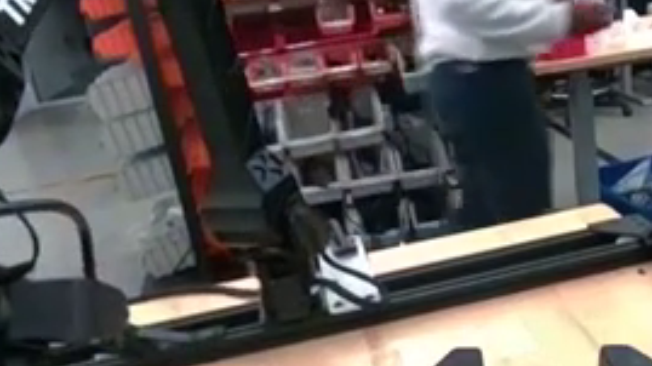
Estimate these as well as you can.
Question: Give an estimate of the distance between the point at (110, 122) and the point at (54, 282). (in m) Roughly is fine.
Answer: Around 2.4 m, point to point.

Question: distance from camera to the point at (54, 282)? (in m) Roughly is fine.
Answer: I'd say 0.4 m.

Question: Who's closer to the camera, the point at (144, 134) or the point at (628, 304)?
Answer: the point at (628, 304)

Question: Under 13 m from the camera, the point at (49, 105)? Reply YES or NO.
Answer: YES

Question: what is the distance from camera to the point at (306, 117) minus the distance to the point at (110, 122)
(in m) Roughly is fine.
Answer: Looks like -0.4 m.

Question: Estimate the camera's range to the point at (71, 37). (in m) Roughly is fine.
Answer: 5.4 m from the camera.

